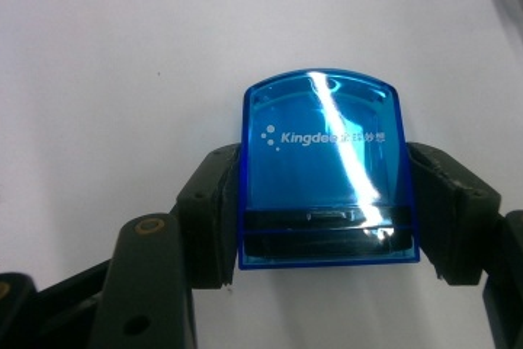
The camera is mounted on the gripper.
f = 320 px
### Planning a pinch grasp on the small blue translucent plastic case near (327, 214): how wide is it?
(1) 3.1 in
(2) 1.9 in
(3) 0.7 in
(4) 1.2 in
(2)

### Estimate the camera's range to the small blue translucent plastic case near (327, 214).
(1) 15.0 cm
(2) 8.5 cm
(2)

